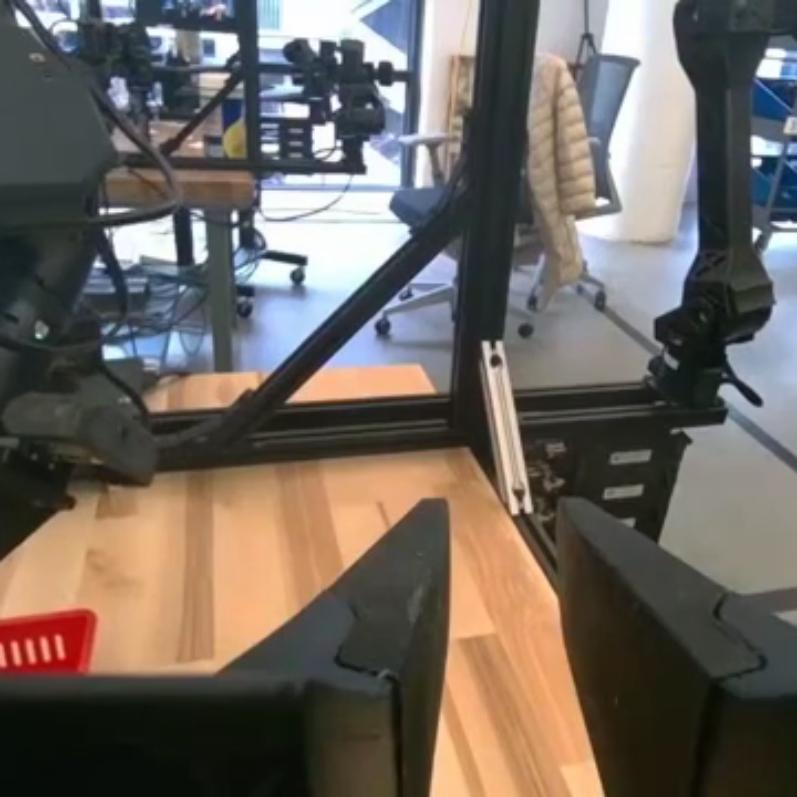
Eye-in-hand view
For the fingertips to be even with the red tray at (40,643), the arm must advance 21 cm.
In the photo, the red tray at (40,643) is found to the left of the gripper.
